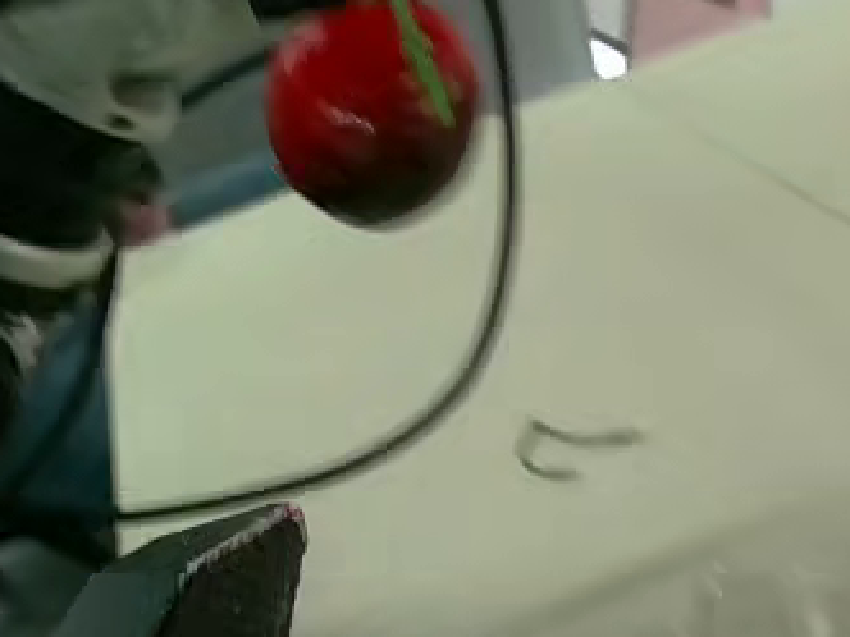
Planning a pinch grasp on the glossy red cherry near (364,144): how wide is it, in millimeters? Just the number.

31

